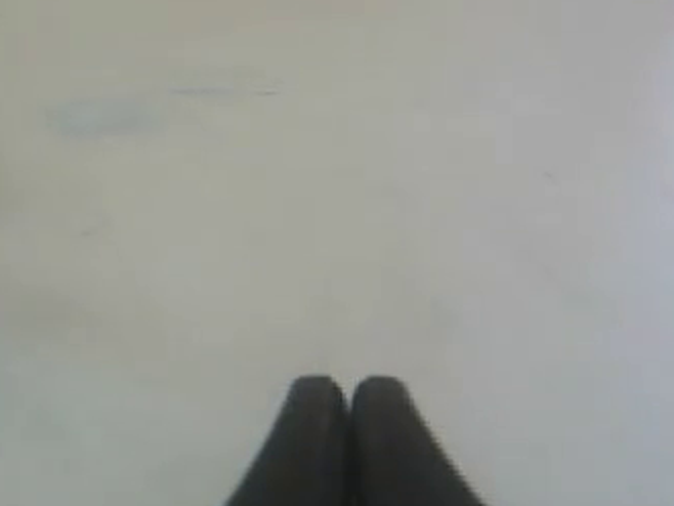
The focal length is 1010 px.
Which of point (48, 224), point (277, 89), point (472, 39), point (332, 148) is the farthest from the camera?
point (472, 39)

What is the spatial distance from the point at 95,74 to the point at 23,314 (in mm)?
173

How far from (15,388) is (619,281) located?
0.216 meters

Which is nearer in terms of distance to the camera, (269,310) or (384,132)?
(269,310)

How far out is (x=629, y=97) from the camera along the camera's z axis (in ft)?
1.577

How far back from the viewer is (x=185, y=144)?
44.5cm

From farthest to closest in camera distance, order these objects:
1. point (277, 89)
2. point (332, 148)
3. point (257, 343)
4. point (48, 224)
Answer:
1. point (277, 89)
2. point (332, 148)
3. point (48, 224)
4. point (257, 343)

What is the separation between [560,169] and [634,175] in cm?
3.1

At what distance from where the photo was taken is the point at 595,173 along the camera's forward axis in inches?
17.00

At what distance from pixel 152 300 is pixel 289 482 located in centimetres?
27.9

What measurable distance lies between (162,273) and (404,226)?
0.317 feet

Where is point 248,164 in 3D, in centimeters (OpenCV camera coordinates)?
(-3.8, -3.8, 43.3)

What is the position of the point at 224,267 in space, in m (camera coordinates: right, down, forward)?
(-0.042, 0.005, 0.380)

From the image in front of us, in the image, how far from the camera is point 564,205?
1.356 feet

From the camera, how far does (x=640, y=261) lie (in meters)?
0.386

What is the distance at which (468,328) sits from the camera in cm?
35.7

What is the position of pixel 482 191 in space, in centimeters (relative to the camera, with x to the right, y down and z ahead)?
(6.1, -2.6, 42.0)

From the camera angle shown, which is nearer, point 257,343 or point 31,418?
point 31,418

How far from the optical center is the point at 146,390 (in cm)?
33.3

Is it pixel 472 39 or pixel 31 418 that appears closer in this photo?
pixel 31 418

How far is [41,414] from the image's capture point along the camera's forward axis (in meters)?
0.324

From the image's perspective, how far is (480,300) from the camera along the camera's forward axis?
368 mm

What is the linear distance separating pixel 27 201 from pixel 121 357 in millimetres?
103
